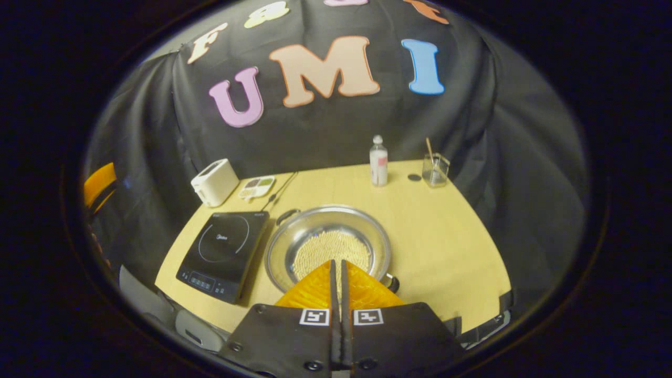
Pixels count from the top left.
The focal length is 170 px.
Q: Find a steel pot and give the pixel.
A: (328, 252)
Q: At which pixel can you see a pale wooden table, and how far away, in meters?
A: (436, 247), 0.357 metres
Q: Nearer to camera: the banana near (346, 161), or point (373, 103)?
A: not in this picture
